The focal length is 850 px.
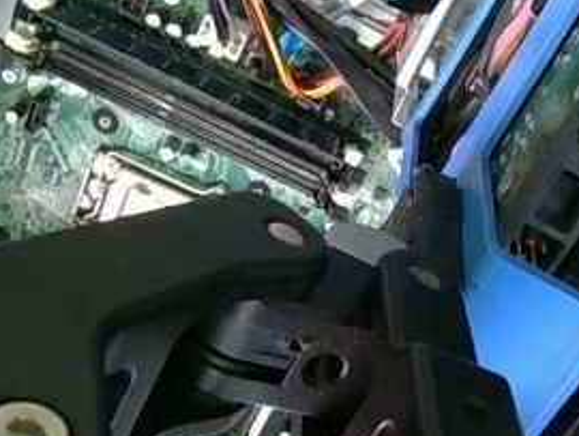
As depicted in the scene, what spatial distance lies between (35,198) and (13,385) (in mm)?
377

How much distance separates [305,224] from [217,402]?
0.027m

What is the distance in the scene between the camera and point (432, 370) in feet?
0.297

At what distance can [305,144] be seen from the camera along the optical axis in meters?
0.392

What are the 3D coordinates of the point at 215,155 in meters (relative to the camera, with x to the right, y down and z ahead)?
(-0.033, -0.028, 0.413)

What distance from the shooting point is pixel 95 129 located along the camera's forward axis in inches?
16.42

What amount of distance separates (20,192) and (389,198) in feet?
0.579

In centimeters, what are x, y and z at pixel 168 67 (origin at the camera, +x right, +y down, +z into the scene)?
(-5.0, -6.3, 38.9)

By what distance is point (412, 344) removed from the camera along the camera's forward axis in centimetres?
9.4

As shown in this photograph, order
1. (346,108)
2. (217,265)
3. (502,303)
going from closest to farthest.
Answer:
1. (217,265)
2. (502,303)
3. (346,108)

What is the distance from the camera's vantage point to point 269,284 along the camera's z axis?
103 mm

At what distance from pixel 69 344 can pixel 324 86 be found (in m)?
0.283

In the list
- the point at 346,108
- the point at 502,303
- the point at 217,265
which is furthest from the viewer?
the point at 346,108

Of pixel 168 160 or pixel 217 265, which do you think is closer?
pixel 217 265

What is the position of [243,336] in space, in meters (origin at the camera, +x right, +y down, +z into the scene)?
(-0.005, 0.014, 0.104)

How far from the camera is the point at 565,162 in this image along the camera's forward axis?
0.129 metres

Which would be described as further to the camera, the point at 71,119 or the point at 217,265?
the point at 71,119

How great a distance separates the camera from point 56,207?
0.436 metres

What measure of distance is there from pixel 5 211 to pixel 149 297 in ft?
1.220

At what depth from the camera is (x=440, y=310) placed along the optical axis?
0.110m

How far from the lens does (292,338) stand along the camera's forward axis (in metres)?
0.105

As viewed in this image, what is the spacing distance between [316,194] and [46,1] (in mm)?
135
